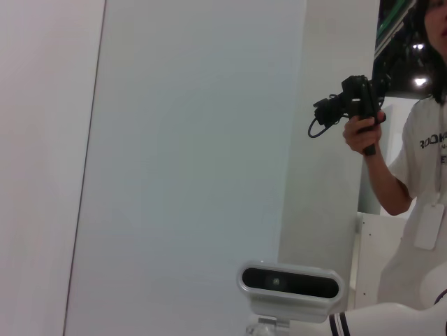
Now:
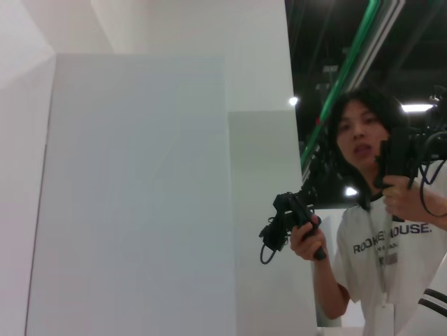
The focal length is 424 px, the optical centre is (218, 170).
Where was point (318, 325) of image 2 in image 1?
[358, 210]
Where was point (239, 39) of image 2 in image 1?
out of view
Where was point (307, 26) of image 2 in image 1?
out of view
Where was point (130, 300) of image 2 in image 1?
[180, 163]
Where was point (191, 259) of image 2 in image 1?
[243, 132]
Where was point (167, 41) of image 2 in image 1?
out of view
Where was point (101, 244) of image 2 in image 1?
[156, 105]
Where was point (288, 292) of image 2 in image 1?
[332, 176]
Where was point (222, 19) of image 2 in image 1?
out of view
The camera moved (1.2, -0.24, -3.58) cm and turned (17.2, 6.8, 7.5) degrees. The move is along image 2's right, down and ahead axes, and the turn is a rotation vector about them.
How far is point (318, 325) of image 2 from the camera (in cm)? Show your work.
Same point in image 1: (358, 210)
Lens distortion: small
With the camera's turn undone = (358, 210) rotated by (-17.2, -6.8, -7.5) degrees = (324, 326)
Disparity in x = 324 − 318 = 6 px, too small to triangulate
Depth by eye ≈ 189.4 cm
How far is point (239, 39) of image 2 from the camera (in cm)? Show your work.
Same point in image 1: out of view, so can't triangulate
Depth by eye ≈ 249.2 cm
